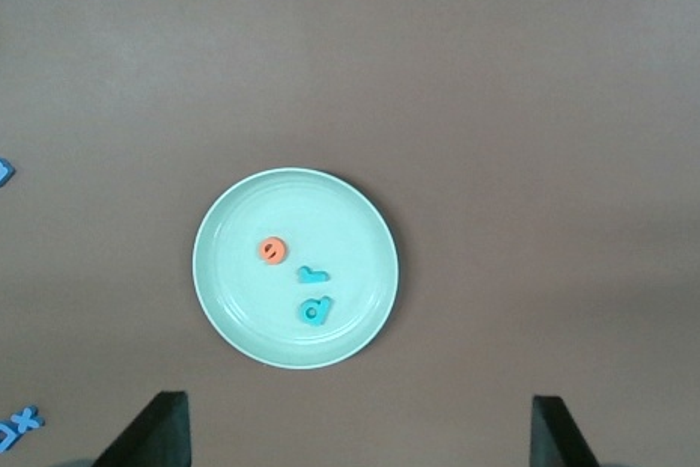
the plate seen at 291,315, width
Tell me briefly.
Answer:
Probably around 19.8 centimetres.
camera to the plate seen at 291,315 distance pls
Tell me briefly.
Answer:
Looks like 58.4 centimetres.
